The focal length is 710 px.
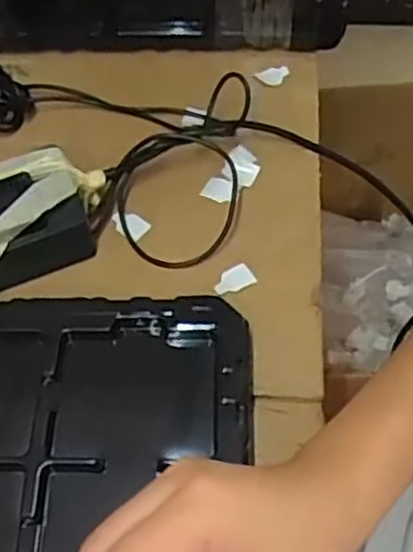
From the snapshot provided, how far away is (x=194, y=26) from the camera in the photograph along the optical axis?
0.568m

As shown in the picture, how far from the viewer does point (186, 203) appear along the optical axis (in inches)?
20.25

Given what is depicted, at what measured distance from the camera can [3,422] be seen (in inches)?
16.11

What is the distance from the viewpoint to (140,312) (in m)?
0.440

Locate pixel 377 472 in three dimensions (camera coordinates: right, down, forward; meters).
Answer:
(0.076, 0.087, 0.323)

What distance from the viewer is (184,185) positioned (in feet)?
1.673

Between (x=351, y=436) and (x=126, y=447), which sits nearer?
(x=351, y=436)

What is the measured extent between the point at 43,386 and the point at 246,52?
31.6cm

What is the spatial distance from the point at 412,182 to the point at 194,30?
0.612 meters

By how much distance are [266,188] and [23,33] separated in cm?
24.2

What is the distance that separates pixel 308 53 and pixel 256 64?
4.2 centimetres

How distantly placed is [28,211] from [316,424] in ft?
0.723

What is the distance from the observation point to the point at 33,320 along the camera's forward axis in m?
0.442

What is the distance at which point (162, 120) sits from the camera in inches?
21.61

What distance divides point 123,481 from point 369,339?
2.044 ft

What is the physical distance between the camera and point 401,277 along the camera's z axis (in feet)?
3.165

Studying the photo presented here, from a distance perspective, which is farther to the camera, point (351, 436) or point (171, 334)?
point (171, 334)

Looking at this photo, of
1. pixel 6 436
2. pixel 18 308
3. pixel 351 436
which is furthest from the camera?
pixel 18 308

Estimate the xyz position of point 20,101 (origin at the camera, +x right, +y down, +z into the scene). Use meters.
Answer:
(-0.146, -0.137, 0.553)

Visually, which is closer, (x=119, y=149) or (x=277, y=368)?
(x=277, y=368)

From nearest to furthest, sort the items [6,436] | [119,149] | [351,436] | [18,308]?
[351,436] → [6,436] → [18,308] → [119,149]

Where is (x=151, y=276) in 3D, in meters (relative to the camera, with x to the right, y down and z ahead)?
(-0.037, 0.000, 0.483)

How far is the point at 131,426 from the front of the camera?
451 mm
